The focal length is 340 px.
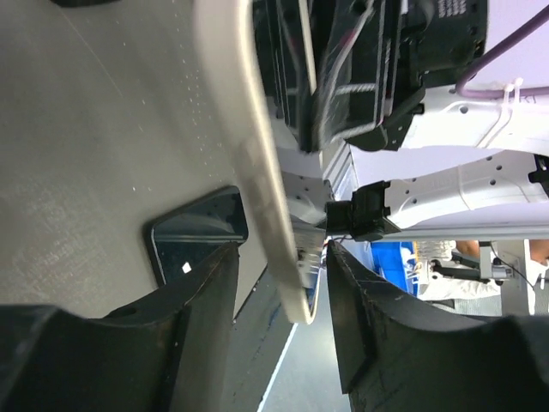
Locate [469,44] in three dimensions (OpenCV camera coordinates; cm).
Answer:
(13.6, -11.6, 23.6)

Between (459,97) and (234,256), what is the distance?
0.893 feet

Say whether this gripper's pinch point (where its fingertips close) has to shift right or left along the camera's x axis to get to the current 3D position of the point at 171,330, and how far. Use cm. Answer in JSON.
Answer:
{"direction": "left", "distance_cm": 2.2}

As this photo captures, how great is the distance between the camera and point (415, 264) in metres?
1.17

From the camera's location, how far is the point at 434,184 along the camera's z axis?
472 mm

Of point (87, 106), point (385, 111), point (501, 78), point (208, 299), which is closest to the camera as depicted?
point (208, 299)

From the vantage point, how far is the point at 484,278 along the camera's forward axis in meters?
1.01

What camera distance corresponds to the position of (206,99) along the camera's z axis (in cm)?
37.0

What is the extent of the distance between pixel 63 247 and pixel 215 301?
177mm

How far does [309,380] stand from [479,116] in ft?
1.54

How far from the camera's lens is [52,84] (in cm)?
22.6

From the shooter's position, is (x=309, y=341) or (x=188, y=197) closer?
(x=188, y=197)

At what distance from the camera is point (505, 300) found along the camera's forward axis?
1026mm

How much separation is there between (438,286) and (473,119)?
1452mm

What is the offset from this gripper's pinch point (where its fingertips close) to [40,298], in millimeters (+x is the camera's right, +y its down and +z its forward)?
(-153, 39, 62)

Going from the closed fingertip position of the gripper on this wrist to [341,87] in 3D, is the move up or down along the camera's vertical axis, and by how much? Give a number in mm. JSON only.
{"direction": "up", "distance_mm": 79}

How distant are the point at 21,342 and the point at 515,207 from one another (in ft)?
3.18

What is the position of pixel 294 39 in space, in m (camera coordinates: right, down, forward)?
(0.007, -0.077, 0.154)

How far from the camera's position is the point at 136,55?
0.29 meters

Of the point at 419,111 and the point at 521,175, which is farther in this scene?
the point at 521,175

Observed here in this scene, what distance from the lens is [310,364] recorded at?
56.7 cm

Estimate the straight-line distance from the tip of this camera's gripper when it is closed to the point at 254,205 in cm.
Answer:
5.0

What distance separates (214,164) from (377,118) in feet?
0.72

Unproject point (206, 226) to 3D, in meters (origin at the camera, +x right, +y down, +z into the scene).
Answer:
(-0.075, 0.020, 0.347)

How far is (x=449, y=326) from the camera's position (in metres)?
0.04

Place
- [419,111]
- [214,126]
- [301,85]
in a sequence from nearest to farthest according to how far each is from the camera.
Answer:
[301,85] < [419,111] < [214,126]

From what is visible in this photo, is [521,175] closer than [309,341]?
Yes
